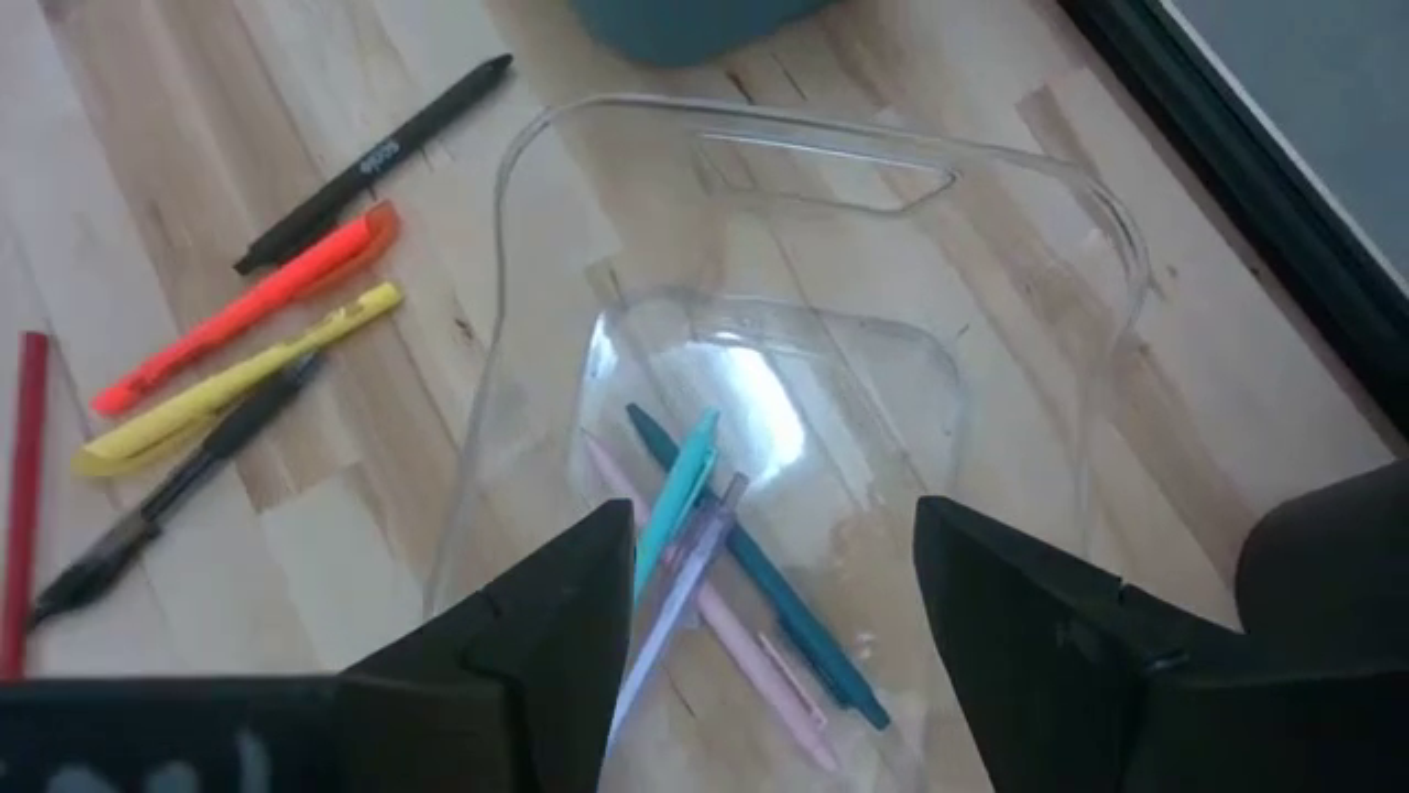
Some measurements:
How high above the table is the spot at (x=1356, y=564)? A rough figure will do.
6 cm
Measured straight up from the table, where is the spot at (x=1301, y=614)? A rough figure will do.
3 cm
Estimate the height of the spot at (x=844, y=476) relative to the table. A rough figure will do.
0 cm
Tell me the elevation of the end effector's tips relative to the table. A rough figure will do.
16 cm
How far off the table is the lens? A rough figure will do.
27 cm
